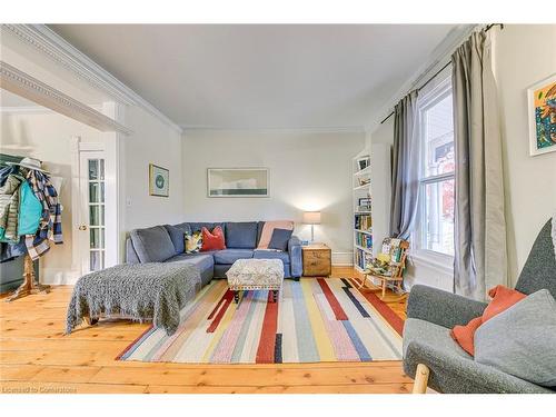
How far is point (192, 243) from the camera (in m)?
3.801
